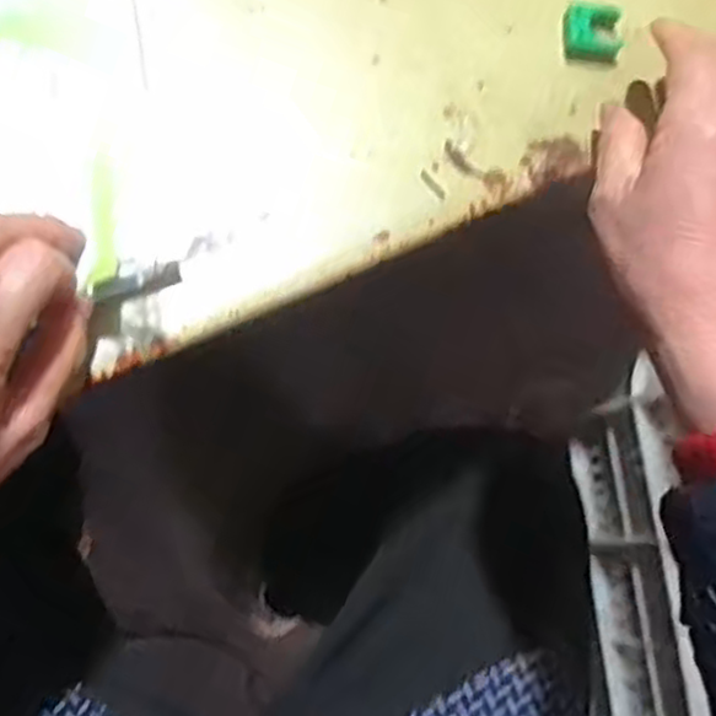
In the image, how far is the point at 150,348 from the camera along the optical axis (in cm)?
34.5

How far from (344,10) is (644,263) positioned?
0.184 m

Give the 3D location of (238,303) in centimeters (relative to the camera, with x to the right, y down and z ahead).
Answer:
(-5.3, -2.4, 36.0)

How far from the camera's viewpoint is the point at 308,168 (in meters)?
0.379

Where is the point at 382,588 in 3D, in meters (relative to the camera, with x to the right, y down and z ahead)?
(0.009, 0.151, 0.605)

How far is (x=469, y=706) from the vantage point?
1.706 ft

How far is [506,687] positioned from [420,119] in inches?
12.96

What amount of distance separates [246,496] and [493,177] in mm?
608

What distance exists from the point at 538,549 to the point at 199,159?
49.5 cm

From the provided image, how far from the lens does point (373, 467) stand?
918 mm

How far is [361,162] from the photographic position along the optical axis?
38.7 cm

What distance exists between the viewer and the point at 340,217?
376 millimetres

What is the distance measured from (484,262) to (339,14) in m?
0.482

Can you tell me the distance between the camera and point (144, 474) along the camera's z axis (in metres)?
0.913

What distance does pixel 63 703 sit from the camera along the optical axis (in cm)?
46.8

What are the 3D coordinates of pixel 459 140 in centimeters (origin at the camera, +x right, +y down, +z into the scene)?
(4.5, -10.4, 40.1)

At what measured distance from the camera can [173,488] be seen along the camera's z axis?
36.22 inches

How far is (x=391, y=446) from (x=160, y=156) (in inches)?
23.75
